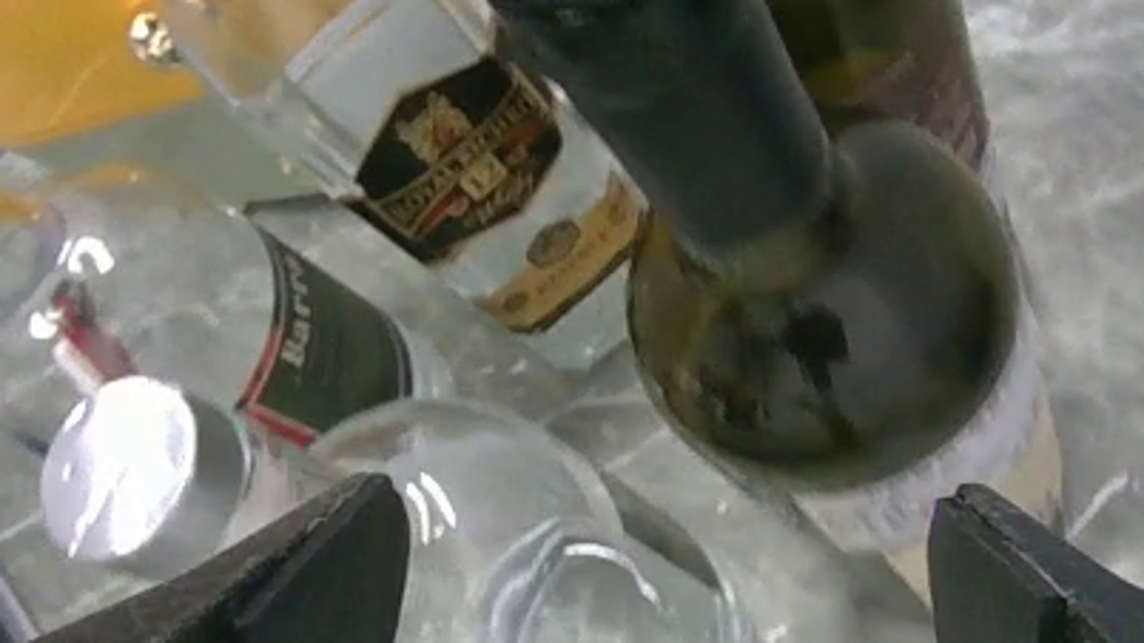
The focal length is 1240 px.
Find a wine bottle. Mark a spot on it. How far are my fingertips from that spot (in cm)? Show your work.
Where the fingertips would meet: pixel (666, 514), depth: about 14.9 cm
Wine bottle: pixel (821, 305), depth: about 20.2 cm
Ahead = object depth - fingertip depth = 20.2 - 14.9 = 5.3 cm
Right of the fingertips: about 2.3 cm
Down from the fingertips: about -2.7 cm
Distance = sqrt(ahead^2 + right^2 + down^2) = sqrt(5.3^2 + 2.3^2 + (-2.7)^2) = 6.4 cm
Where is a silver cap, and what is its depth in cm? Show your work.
Position in the image: (143, 479)
Edge pixels: (50, 449), (238, 508)
Size in pixels = sqrt((238 - 50)^2 + (508 - 449)^2) = 197 px
True size: about 3.5 cm
Distance from the camera = focal length * true size / size in pixels = 1240 * 3.5 / 197 = 22.0 cm
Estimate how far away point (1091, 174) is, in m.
0.42
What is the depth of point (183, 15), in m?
0.29
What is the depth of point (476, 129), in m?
0.33
